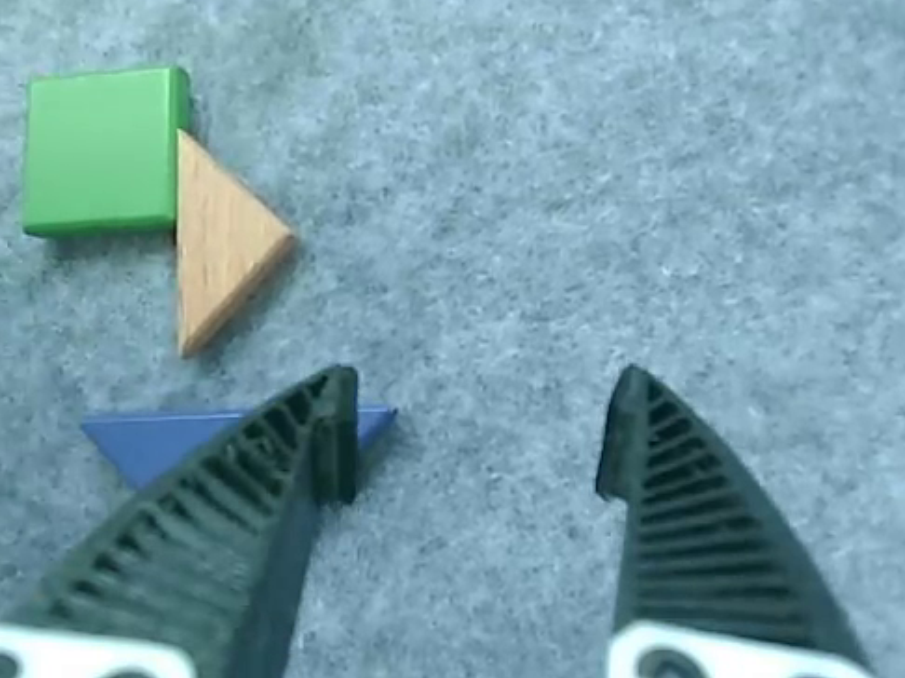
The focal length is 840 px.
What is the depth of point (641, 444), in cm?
10.7
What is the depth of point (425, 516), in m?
0.17
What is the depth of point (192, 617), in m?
0.08
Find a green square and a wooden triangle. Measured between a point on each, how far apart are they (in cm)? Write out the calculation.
Green square: at (105, 149), depth ≈ 18.2 cm
Wooden triangle: at (222, 243), depth ≈ 17.4 cm
Difference in the image plane ≈ 3.4 cm
Depth difference = 18.2 - 17.4 = 0.8 cm
Straight-line distance = sqrt(difference in the image plane^2 + depth difference^2) = sqrt(3.4^2 + 0.8^2) = 3.5 cm
